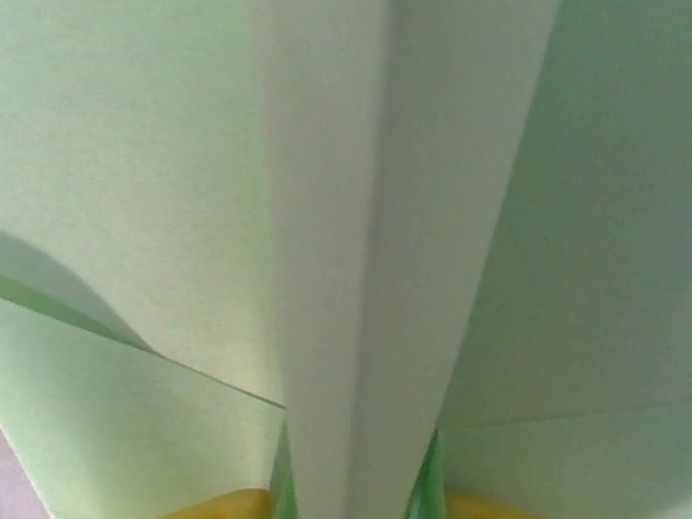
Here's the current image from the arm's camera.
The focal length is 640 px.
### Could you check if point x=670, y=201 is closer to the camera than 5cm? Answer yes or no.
no

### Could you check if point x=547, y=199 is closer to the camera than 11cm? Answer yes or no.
yes

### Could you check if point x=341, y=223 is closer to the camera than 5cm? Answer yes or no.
no

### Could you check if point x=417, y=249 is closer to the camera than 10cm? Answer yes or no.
yes

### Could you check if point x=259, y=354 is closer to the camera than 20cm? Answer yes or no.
yes

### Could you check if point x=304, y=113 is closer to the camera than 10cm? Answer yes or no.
yes

